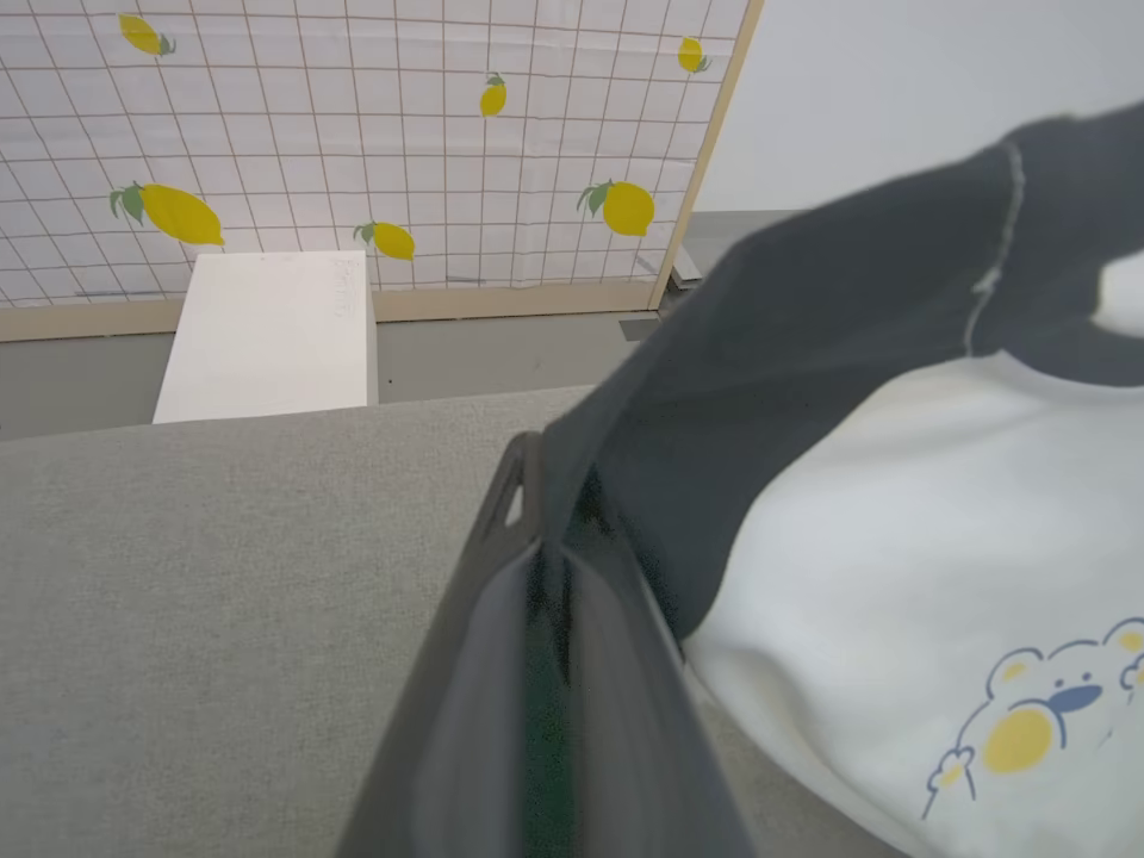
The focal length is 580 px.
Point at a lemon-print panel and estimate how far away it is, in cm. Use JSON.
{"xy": [241, 118], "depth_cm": 62.0}
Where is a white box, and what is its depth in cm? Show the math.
Pixel: (269, 334)
Opposite edges: (174, 338), (376, 332)
Span in the image = √((376 - 174)² + (338 - 332)²) = 202 px
Actual span ≈ 22.8 cm
Depth = focal length × actual span / span in the image = 580 × 22.8 / 202 = 65.5 cm
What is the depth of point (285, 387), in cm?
63.3
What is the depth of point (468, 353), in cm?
88.2
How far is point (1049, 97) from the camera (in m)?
1.005
